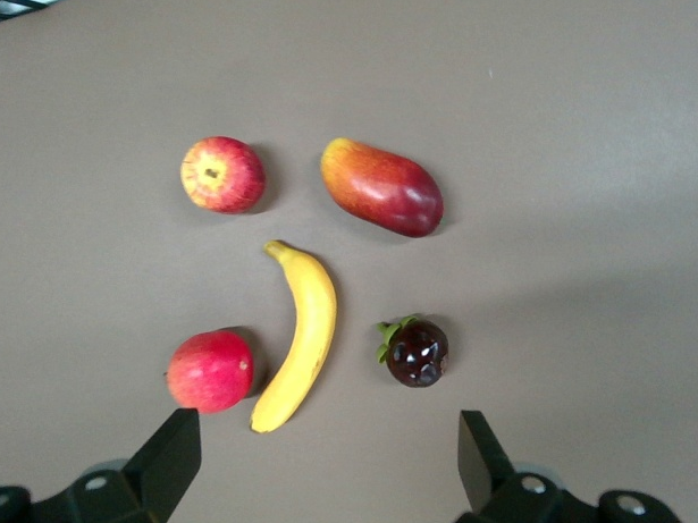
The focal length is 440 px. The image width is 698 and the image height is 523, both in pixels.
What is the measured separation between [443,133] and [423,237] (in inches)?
3.96

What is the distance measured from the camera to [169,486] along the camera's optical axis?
0.417ft

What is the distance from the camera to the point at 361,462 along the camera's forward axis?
17.64 inches

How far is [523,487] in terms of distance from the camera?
102 millimetres

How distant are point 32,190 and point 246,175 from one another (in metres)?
0.273

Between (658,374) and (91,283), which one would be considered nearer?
(658,374)

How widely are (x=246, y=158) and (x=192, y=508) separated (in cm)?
38.2

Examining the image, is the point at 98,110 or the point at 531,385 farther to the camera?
the point at 98,110

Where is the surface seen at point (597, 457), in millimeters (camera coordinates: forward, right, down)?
(413, 239, 189)

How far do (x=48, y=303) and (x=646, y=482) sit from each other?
643 mm

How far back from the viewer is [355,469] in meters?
0.449

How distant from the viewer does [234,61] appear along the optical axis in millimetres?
443

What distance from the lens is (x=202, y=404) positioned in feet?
1.325

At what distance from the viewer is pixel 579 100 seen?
398 millimetres

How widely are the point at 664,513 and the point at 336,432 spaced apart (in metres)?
0.387

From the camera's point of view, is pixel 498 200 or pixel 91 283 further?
pixel 91 283

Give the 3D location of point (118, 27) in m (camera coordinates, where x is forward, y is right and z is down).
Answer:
(0.459, -0.239, -0.242)

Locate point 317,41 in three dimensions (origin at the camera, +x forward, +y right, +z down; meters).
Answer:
(0.429, -0.031, -0.215)

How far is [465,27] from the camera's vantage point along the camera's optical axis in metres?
0.408

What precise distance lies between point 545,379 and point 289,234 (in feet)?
0.940

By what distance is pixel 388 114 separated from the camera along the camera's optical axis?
1.389 feet
